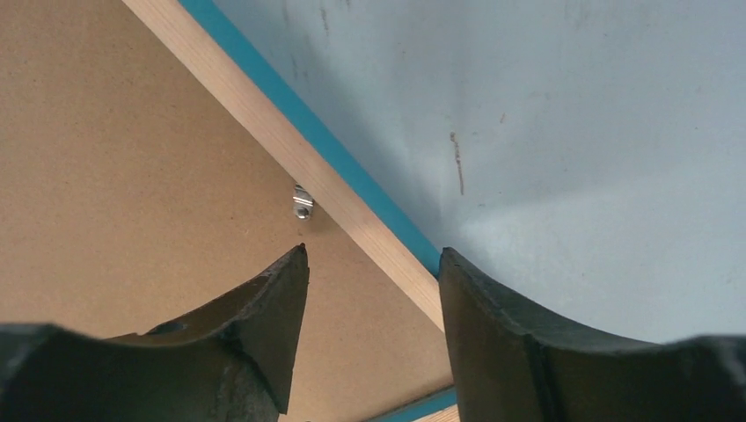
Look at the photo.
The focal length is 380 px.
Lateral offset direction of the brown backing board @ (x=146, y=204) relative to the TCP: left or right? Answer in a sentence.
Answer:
With respect to the fingers, the brown backing board @ (x=146, y=204) is located on the left.
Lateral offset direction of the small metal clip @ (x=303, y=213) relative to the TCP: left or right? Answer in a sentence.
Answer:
With respect to the fingers, the small metal clip @ (x=303, y=213) is located on the left.
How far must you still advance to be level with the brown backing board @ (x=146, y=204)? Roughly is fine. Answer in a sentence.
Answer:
Along the tool axis, the brown backing board @ (x=146, y=204) sits beyond the tool tip by 0.03 metres.
